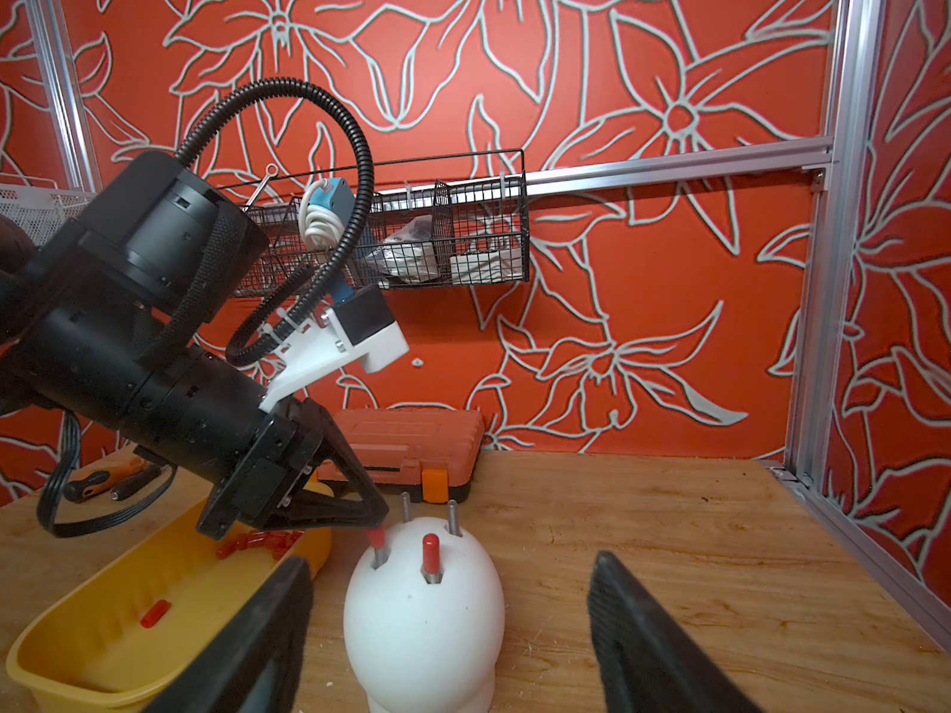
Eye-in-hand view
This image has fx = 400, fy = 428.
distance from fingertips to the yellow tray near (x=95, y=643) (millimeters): 444
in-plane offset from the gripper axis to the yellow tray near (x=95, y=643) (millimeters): left by 312, down by 284
